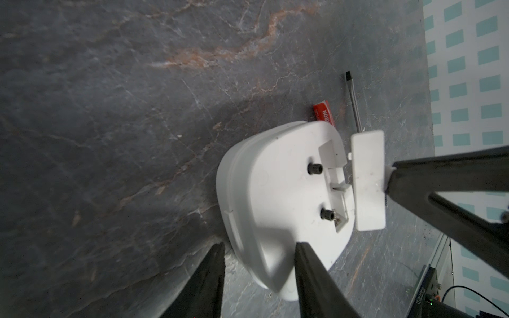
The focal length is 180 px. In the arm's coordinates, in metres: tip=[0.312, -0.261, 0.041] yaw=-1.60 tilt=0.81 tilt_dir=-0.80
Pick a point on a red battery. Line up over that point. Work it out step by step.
Red battery: at (322, 109)
Where the gripper would land: (256, 254)
Gap right in the image ≈ 0.084 m
Gap up in the image ≈ 0.093 m
Image right, in the arm's axes = (cos(yaw), sin(yaw)) = (cos(-1.60), sin(-1.60)) = (-0.029, -1.000)
Image up, in the arm's axes = (-sin(yaw), cos(yaw)) = (1.000, -0.029)
Move = gap right × image right + gap up × image up = 0.084 × (-0.029, -1.000) + 0.093 × (1.000, -0.029) = (0.091, -0.087) m
Goal = tip + move = (0.312, -0.261) + (0.091, -0.087) = (0.403, -0.348) m
Distance to move = √(0.091² + (-0.087)²) = 0.126 m
Lined up before the move (within 0.02 m)? 0.126 ≥ 0.02, so no
